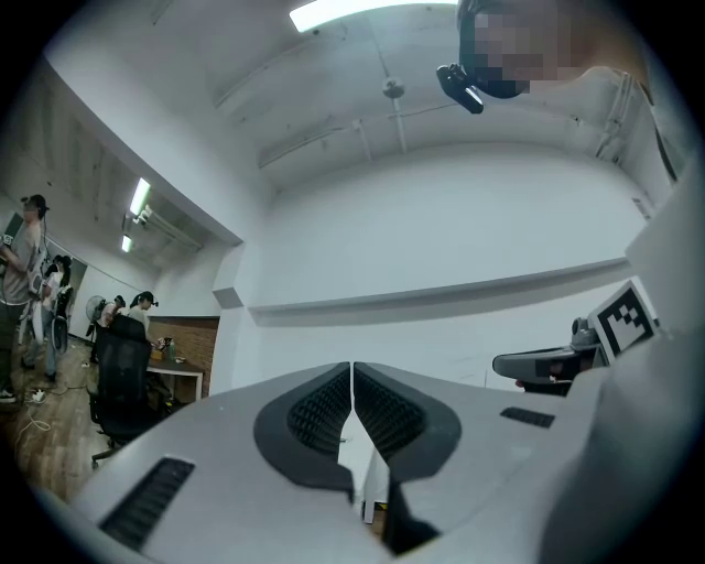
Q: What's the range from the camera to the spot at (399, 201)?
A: Approx. 130 centimetres.
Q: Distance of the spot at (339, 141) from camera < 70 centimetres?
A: No.
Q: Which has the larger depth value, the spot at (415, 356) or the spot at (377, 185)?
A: The spot at (377, 185).
